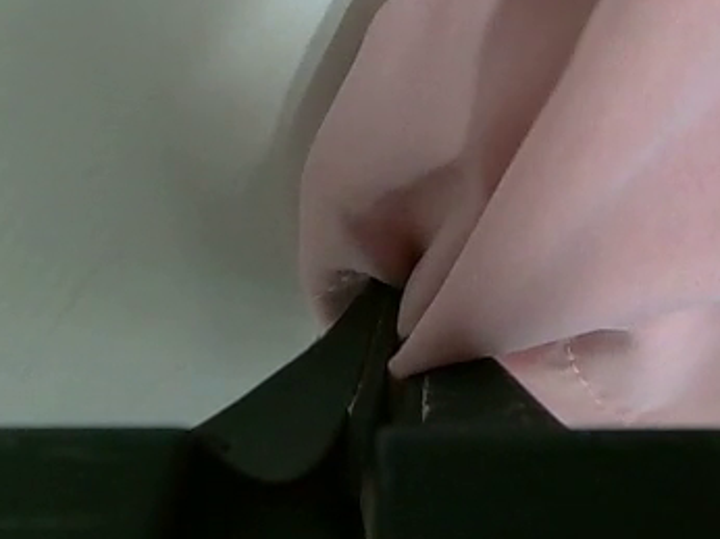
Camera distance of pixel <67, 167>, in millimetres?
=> 110
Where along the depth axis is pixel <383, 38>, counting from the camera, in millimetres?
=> 117
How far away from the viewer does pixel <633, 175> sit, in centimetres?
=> 13.1
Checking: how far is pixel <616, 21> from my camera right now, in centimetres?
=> 11.7
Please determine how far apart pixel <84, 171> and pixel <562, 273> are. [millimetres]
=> 74
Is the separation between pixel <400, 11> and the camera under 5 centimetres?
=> no
